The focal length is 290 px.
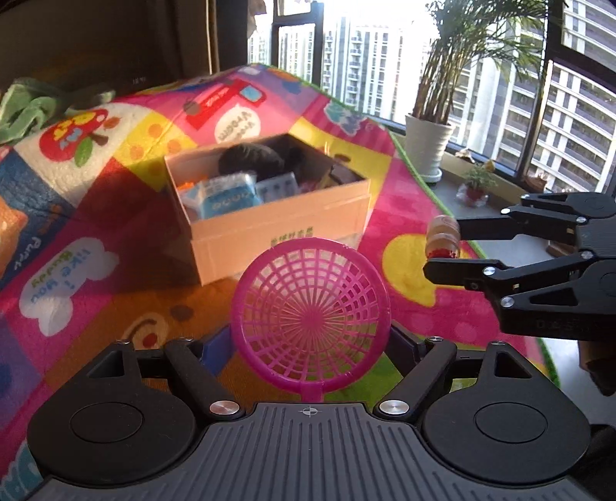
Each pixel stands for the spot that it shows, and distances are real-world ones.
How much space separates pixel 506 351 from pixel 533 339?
0.22 metres

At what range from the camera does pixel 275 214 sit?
10.27 inches

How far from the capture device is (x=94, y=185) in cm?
33.4

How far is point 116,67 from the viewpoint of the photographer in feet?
2.11

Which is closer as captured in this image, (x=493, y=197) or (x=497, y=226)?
(x=497, y=226)

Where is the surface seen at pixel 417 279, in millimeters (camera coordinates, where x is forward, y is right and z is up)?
(289, 115, -26)

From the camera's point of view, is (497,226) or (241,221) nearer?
(497,226)

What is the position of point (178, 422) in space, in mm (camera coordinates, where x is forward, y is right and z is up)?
(52, -29, -38)

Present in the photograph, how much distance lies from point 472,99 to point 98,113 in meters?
2.09

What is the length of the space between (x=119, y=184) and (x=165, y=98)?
0.17m

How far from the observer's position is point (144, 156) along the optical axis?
14.45 inches

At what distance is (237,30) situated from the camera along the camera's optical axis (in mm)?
808

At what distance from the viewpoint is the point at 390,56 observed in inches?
77.21

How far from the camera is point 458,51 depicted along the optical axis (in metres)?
1.24

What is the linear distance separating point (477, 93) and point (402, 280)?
1967 mm

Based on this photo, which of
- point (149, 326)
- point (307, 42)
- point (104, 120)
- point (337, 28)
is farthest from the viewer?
point (307, 42)

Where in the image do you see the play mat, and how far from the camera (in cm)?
[116,246], 30.2 cm

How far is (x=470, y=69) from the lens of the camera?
4.645ft
